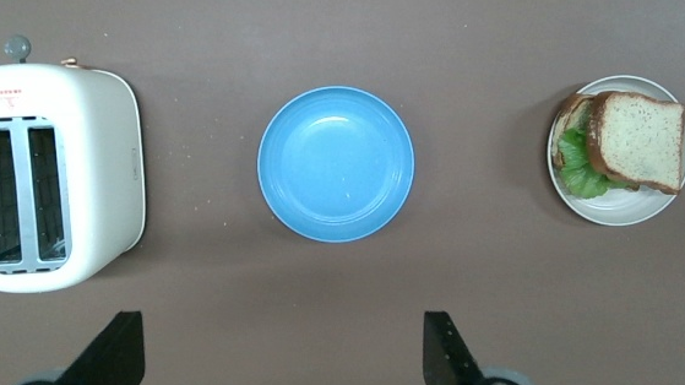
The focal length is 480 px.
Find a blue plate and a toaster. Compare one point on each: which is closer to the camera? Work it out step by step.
Blue plate: at (337, 157), depth: about 61.9 cm
Toaster: at (48, 141), depth: about 47.3 cm
Depths: 47.3 < 61.9
Closer to the camera: toaster
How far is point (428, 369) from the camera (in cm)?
14.2
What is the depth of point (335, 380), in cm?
64.4
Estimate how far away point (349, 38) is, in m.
0.616
